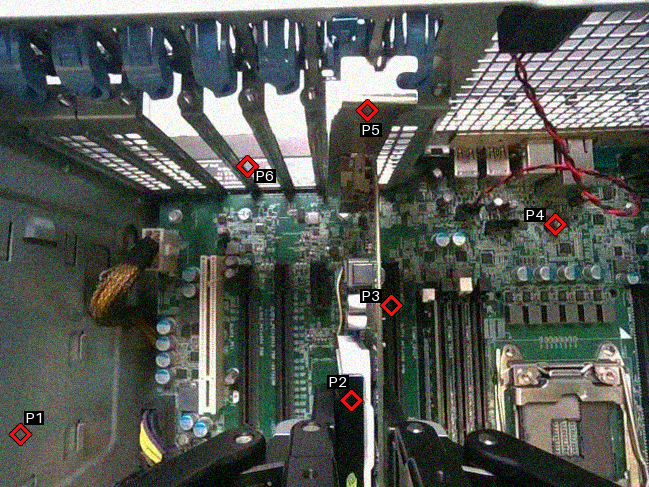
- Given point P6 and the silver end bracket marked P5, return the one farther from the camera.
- point P6
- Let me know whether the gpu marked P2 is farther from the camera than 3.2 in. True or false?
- true
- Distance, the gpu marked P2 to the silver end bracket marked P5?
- 3.5 in
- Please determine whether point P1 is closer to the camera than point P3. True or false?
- true
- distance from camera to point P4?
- 8.8 in
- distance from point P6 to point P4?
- 6.8 in
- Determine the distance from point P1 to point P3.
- 6.9 in
